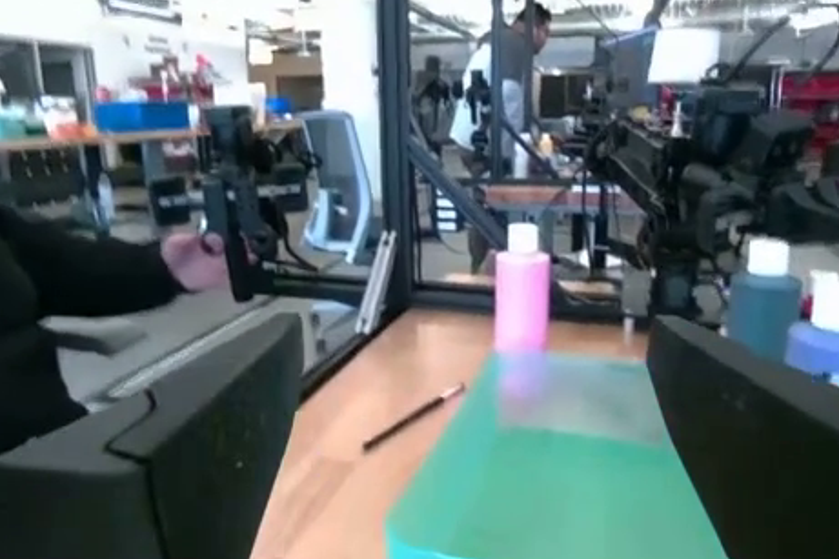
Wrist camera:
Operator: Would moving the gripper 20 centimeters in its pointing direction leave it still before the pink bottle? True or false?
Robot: true
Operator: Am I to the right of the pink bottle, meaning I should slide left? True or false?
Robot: false
